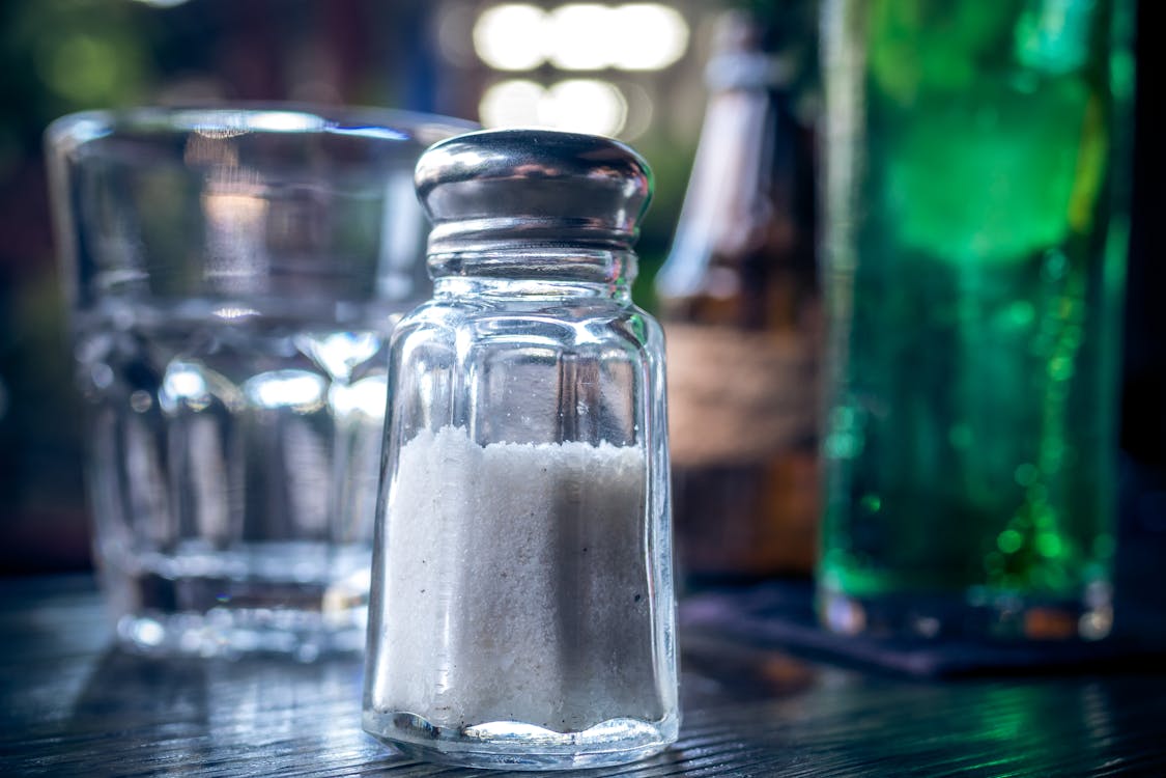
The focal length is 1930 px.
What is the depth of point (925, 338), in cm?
42.7
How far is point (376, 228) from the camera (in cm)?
40.4
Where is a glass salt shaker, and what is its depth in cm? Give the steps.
Position in the image: (528, 470)
Endpoints: (518, 765), (537, 134)
Span in pixels = √((537 - 518)² + (765 - 134)²) = 631 px
Actual span ≈ 10.5 cm
Depth = focal length × actual span / span in pixels = 1930 × 10.5 / 631 = 32.1 cm
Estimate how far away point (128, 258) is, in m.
0.397
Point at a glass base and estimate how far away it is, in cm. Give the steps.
Position in the image: (968, 615)
Endpoints: (819, 612), (1112, 617)
Span in pixels = √((1112 - 819)² + (617 - 612)²) = 293 px
Actual span ≈ 6.3 cm
Depth = focal length × actual span / span in pixels = 1930 × 6.3 / 293 = 41.5 cm
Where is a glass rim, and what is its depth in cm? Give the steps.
Position in the image: (251, 122)
Endpoints: (45, 130), (475, 122)
Span in pixels = √((475 - 45)² + (130 - 122)²) = 430 px
Actual span ≈ 8.9 cm
Depth = focal length × actual span / span in pixels = 1930 × 8.9 / 430 = 39.9 cm
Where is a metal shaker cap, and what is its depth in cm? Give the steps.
Position in the image: (531, 190)
Endpoints: (419, 190), (650, 190)
Span in pixels = 650 - 419 = 231 px
Actual span ≈ 3.9 cm
Depth = focal length × actual span / span in pixels = 1930 × 3.9 / 231 = 32.6 cm
